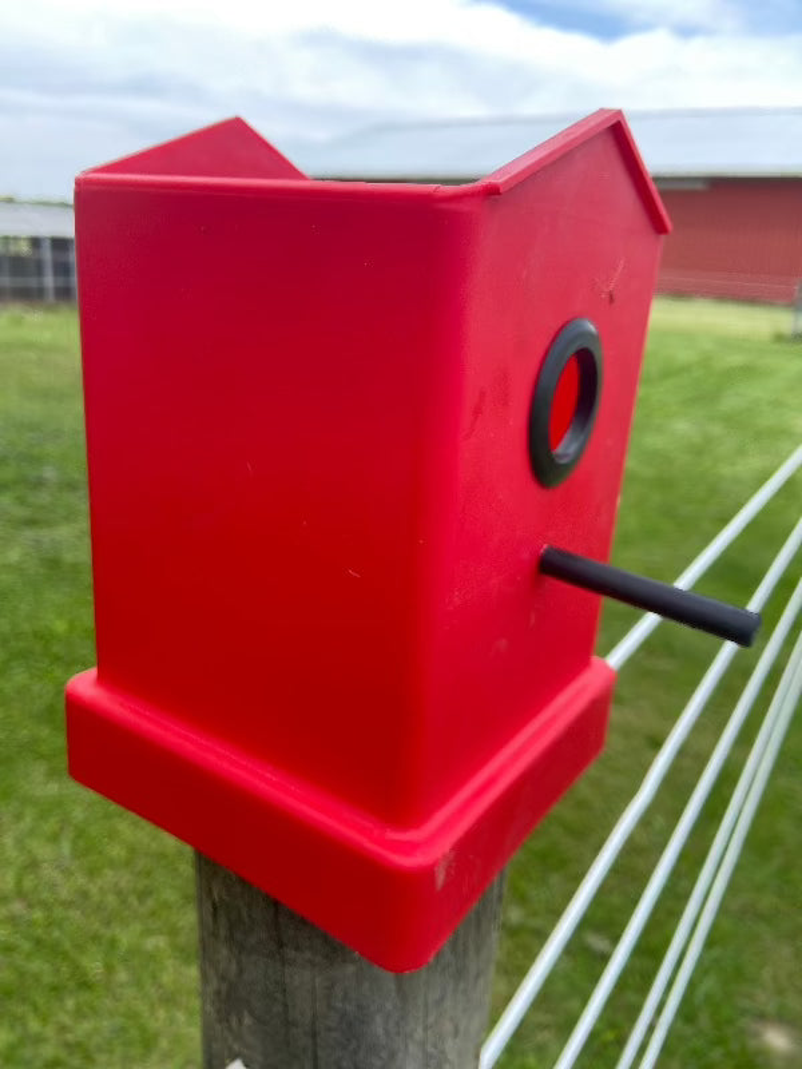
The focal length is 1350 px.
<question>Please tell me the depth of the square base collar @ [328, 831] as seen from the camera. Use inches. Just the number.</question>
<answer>15.6</answer>
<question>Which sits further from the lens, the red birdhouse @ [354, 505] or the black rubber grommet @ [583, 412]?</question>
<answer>black rubber grommet</answer>
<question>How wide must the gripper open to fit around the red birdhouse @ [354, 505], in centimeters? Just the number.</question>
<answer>15.2</answer>
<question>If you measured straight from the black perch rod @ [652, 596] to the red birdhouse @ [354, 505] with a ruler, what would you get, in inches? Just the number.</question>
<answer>4.2</answer>
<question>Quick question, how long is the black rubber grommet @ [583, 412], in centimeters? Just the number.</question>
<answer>5.2</answer>
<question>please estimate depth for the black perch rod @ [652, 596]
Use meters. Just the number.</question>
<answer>0.421</answer>
